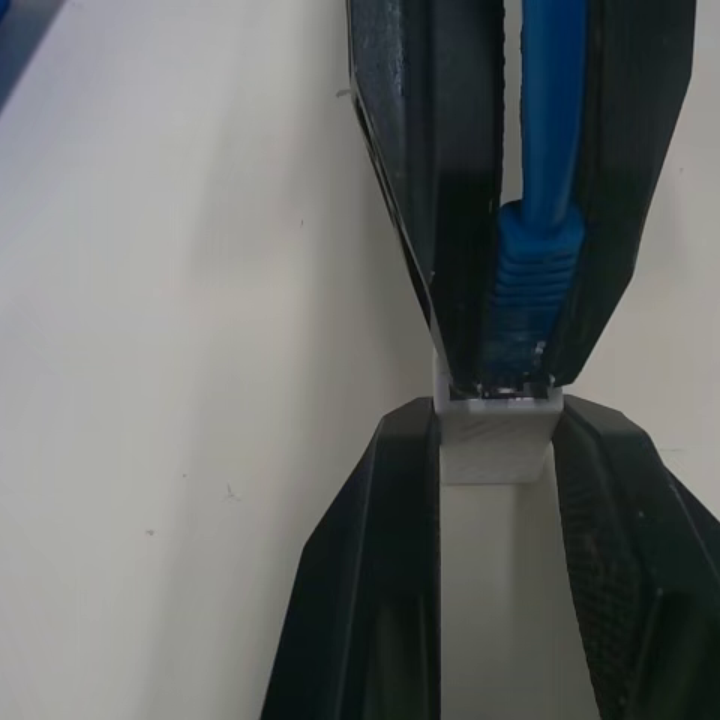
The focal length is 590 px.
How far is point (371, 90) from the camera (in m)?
0.06
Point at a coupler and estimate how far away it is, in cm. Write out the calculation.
Pixel: (492, 438)
Edge pixels: (440, 421), (557, 421)
Size in the image = 557 - 440 = 117 px
Real size ≈ 1.8 cm
Depth = focal length × real size / size in the image = 590 × 1.8 / 117 = 9.1 cm
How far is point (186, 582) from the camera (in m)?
0.11
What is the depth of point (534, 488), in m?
0.11
